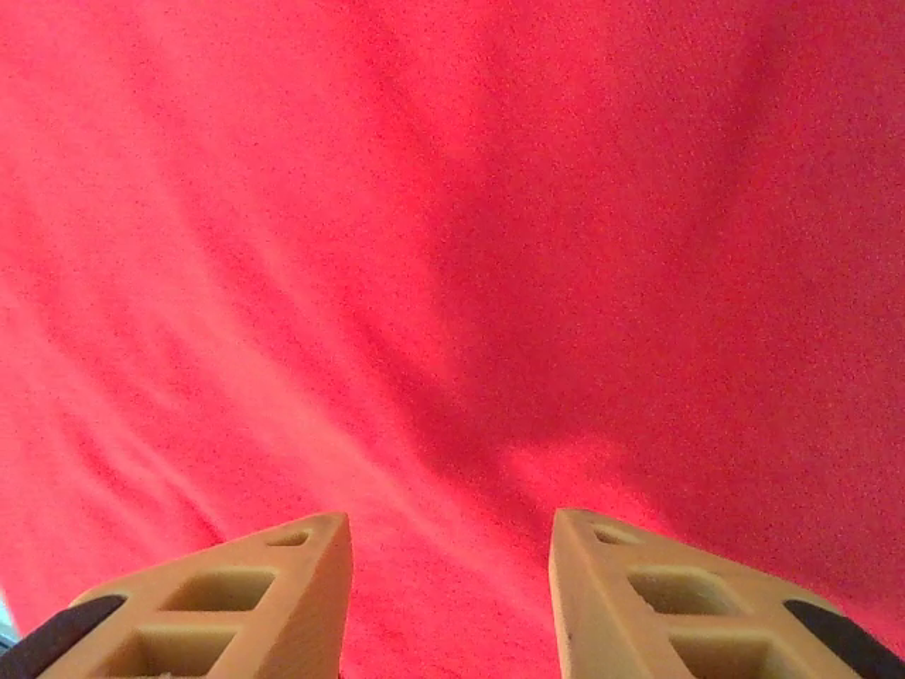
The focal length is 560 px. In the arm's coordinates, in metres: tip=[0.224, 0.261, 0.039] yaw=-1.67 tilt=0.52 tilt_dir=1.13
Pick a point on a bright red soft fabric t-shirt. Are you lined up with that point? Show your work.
Bright red soft fabric t-shirt: at (444, 272)
Where the gripper would land: (511, 468)
Gap right in the picture ≈ -0.014 m
Gap up in the picture ≈ 0.040 m
Picture right, in the arm's axes = (cos(yaw), sin(yaw)) = (cos(-1.67), sin(-1.67)) = (-0.099, -0.995)
Picture up, in the arm's axes = (-sin(yaw), cos(yaw)) = (0.995, -0.099)
Move = gap right * picture right + gap up * picture up = -0.014 * (-0.099, -0.995) + 0.040 * (0.995, -0.099) = (0.041, 0.010) m
Target = tip + move = (0.224, 0.261) + (0.041, 0.010) = (0.265, 0.271) m
Distance to move = sqrt(0.041^2 + 0.010^2) = 0.042 m
Lined up (within 0.02 m)? 0.042 >= 0.02, so no
